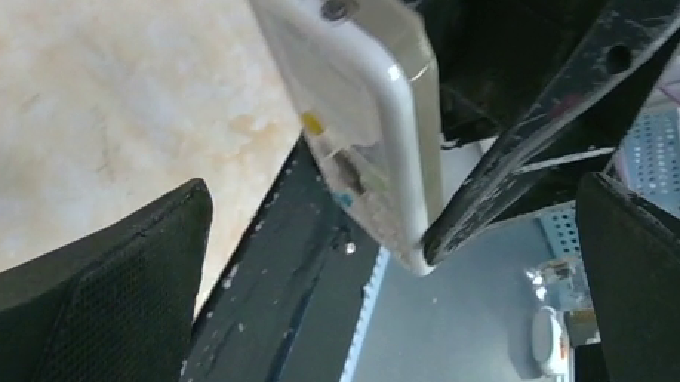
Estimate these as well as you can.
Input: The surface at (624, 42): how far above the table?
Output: 245 mm
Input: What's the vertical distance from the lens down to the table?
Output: 259 mm
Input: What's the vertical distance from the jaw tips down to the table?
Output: 192 mm
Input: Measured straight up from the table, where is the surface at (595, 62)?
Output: 236 mm
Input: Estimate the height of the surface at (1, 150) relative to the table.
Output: 0 mm
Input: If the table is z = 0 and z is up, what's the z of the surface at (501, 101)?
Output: 193 mm
